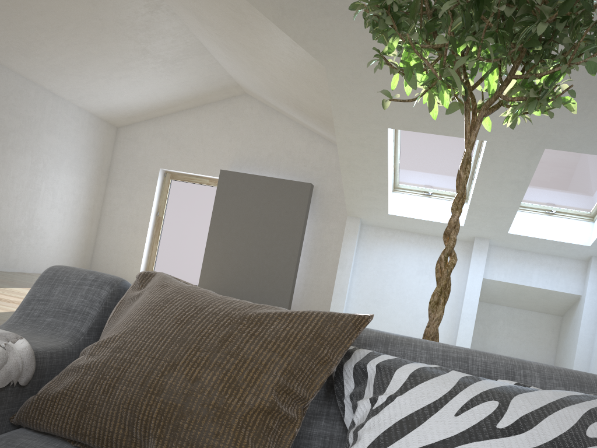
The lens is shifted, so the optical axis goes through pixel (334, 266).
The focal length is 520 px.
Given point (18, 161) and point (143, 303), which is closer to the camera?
point (143, 303)

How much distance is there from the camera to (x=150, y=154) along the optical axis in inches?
368

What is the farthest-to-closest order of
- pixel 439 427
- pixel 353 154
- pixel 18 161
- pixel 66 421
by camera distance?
pixel 18 161 > pixel 353 154 > pixel 66 421 > pixel 439 427

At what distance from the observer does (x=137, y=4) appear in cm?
620

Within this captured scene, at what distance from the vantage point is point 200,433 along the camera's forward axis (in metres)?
0.81

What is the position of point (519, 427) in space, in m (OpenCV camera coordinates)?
(0.28, 0.24, 0.78)

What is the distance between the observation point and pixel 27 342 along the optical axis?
3.15ft

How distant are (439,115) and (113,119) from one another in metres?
6.39

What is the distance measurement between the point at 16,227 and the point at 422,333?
242 inches

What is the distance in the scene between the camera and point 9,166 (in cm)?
731

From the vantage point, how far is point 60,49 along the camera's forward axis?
6796 mm

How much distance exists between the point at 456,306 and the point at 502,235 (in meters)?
1.19

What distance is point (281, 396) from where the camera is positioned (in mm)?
872

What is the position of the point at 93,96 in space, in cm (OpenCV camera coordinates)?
(-381, -269, 819)

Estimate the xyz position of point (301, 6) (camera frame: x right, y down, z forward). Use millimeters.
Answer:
(-279, -2228, 4433)

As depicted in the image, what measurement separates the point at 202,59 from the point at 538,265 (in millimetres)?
5748

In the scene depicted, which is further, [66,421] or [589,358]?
[589,358]

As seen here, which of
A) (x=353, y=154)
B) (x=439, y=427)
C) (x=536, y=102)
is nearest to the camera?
(x=439, y=427)

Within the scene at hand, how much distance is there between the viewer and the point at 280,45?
5.20 meters

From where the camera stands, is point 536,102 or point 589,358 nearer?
point 536,102

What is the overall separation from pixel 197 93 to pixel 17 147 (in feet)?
9.44

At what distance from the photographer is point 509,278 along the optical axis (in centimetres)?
733

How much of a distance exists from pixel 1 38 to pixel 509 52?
7144mm
